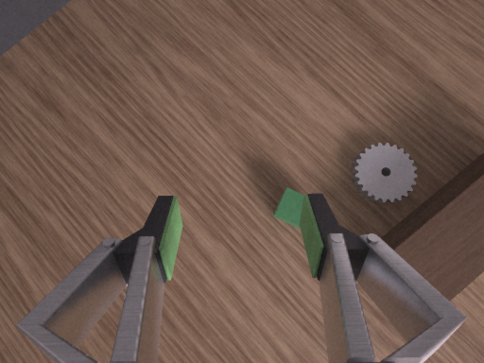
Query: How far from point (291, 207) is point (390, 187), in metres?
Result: About 0.092 meters.
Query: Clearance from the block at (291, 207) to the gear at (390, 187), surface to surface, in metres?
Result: About 0.044 meters.
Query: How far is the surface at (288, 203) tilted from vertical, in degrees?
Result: About 90 deg.
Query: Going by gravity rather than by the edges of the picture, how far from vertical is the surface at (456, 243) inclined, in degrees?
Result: About 90 deg.
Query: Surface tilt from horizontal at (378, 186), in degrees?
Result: About 0 deg.
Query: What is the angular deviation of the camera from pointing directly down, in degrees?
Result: About 11 deg.
